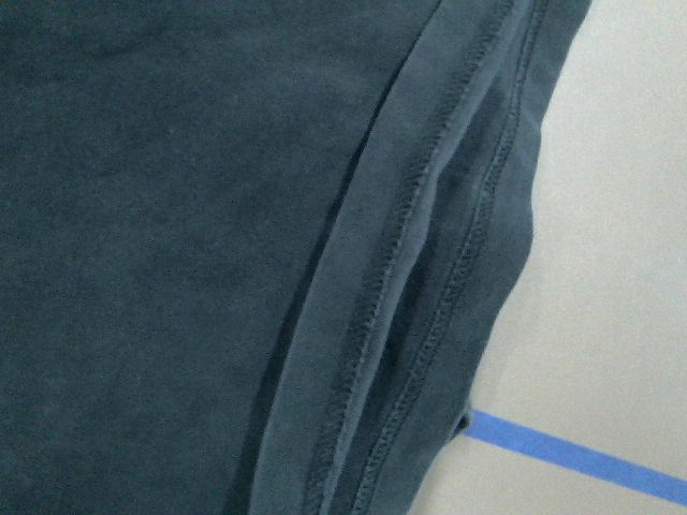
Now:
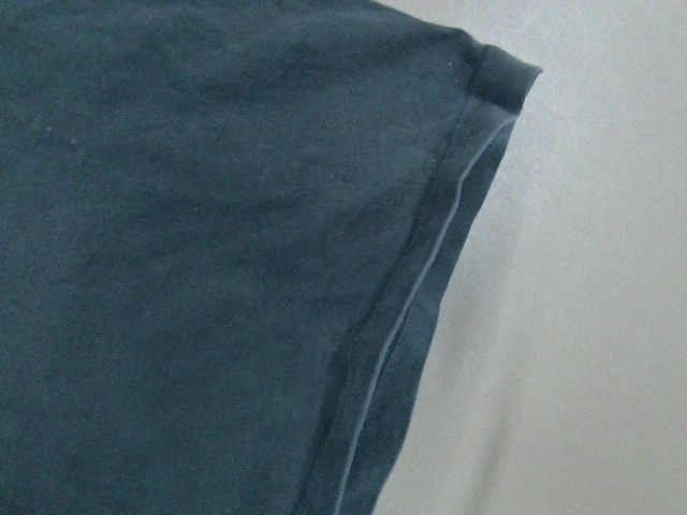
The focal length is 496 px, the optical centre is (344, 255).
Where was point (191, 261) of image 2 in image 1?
[275, 44]
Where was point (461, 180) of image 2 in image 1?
out of view
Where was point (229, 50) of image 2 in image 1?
out of view
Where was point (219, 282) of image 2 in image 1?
[308, 74]
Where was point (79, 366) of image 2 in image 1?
[142, 165]
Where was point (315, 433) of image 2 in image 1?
[420, 255]
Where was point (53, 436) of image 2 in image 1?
[112, 251]
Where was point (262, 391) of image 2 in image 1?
[360, 206]
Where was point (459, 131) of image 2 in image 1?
out of view
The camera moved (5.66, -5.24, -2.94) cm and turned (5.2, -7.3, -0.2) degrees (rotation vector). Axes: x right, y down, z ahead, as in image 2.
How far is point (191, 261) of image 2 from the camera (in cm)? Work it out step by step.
In image 1: (275, 44)
Lens distortion: small
With the camera's turn undone = (275, 44) rotated by (-5.2, 7.3, 0.2) degrees = (341, 97)
Shift in y = 97 - 261 = -164 px
Pixels from centre = 97 - 255 = -158 px
Depth = (focal length * move down - pixels from centre * move ahead) / shift = (496 * (-5.24) - (-158) * (-2.94)) / (-164) = (-2599.04 - 464.52) / (-164) = -3063.56 / (-164) = 18.7 cm
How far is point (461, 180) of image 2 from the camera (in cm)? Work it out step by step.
In image 1: out of view, so can't triangulate
Depth by eye: about 20.5 cm
